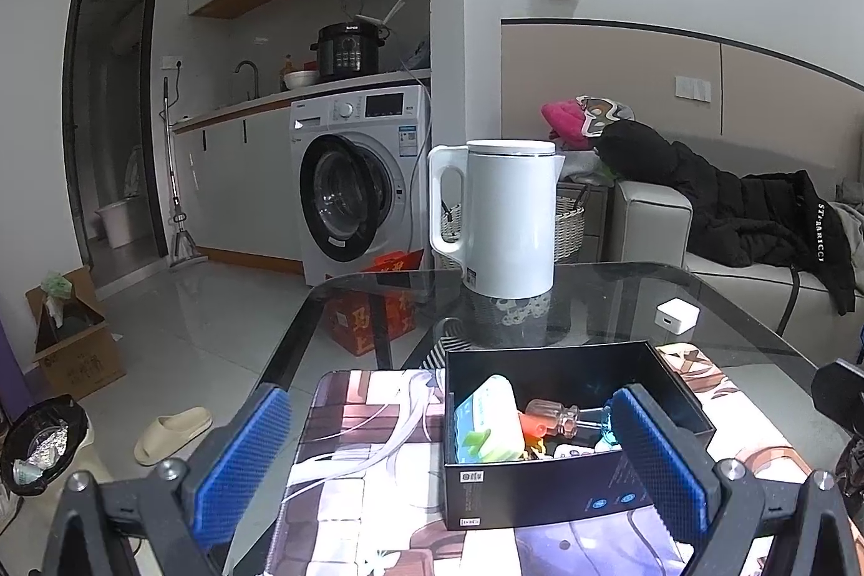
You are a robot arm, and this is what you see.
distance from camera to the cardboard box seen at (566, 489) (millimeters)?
205 millimeters.
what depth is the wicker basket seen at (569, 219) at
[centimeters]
Roughly 106.7 centimeters.
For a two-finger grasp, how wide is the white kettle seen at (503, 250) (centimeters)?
It measures about 18.2 centimeters.
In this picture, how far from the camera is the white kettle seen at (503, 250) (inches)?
Its depth is about 21.0 inches.
